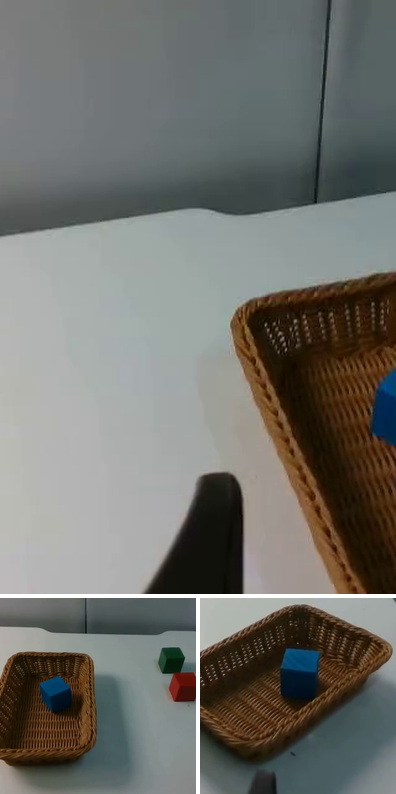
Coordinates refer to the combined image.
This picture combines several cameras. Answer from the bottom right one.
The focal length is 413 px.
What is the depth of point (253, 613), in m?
0.809
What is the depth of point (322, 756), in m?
0.529
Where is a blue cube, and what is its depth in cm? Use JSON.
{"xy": [301, 674], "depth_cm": 57.2}
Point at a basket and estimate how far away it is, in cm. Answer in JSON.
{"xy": [213, 718], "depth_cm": 49.3}
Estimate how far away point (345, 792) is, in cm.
48.7
